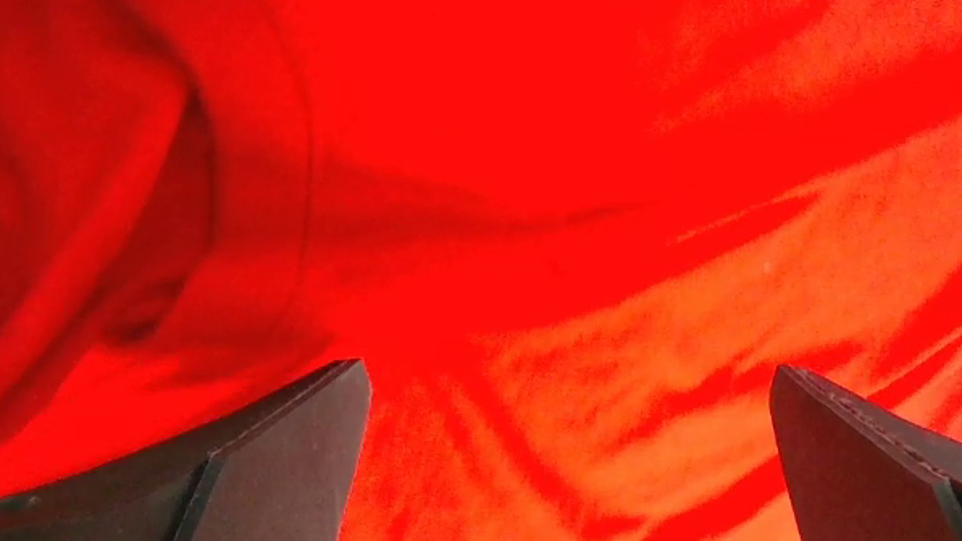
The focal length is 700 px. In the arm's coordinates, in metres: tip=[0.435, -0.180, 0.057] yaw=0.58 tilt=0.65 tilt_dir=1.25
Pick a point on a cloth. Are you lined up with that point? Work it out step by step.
Cloth: pixel (591, 155)
Going straight down, the gripper lands at: (490, 299)
Error right in the image ≈ 0.026 m
Error up in the image ≈ 0.034 m
Image right, in the arm's axes = (cos(yaw), sin(yaw)) = (cos(0.58), sin(0.58)) = (0.836, 0.548)
Image up, in the arm's axes = (-sin(yaw), cos(yaw)) = (-0.548, 0.836)
Move = error right × image right + error up × image up = 0.026 × (0.836, 0.548) + 0.034 × (-0.548, 0.836) = (0.003, 0.043) m
Goal = tip + move = (0.435, -0.180) + (0.003, 0.043) = (0.438, -0.137) m
Length of the move = √(0.003² + 0.043²) = 0.043 m
Lined up (within 0.02 m)? 0.043 ≥ 0.02, so no
